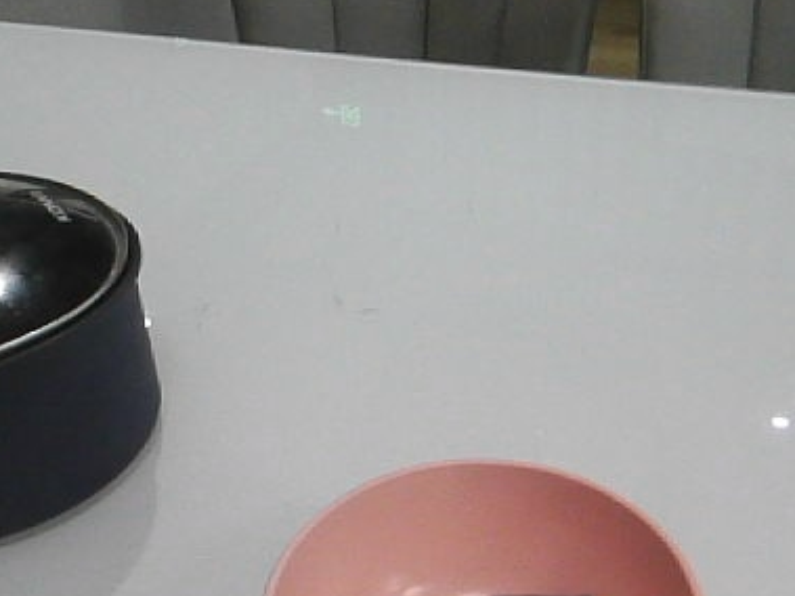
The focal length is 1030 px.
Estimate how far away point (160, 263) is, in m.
0.605
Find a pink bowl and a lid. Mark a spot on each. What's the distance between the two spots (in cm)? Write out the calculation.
Pink bowl: at (449, 536), depth: about 37.4 cm
Lid: at (24, 252), depth: about 42.7 cm
Gap in the image plane: about 20.7 cm
Depth gap = 42.7 - 37.4 = 5.3 cm
Straight-line distance = sqrt(gap in the image plane^2 + depth gap^2) = sqrt(20.7^2 + 5.3^2) = 21.4 cm
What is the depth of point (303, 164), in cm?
71.8
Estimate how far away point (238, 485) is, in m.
0.447
